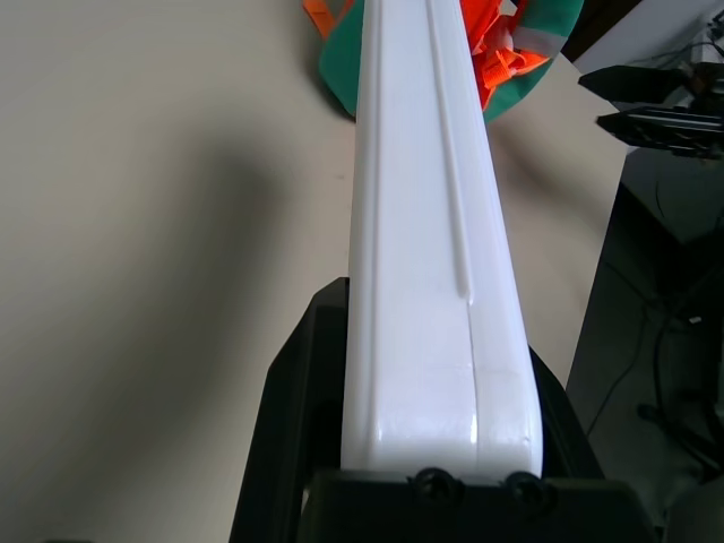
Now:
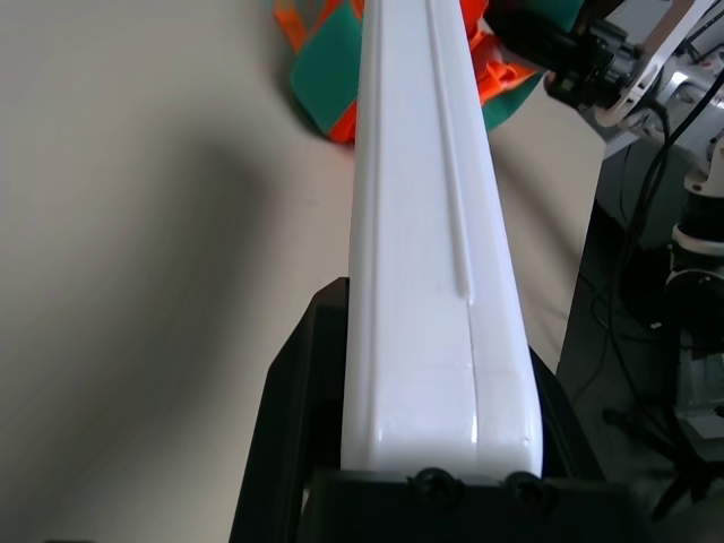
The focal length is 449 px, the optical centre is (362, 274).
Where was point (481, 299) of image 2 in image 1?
moved
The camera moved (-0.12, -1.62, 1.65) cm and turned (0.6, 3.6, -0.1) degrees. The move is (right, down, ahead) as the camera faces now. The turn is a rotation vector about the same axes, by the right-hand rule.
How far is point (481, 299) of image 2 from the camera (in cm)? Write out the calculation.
In image 1: it moved, so can't triangulate
Depth by eye: about 8.4 cm
